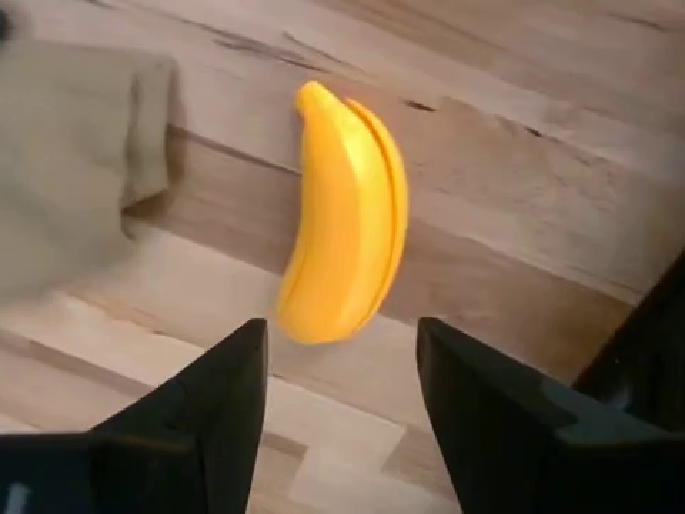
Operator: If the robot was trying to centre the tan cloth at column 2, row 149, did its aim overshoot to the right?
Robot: yes
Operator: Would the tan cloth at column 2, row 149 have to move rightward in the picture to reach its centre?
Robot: yes
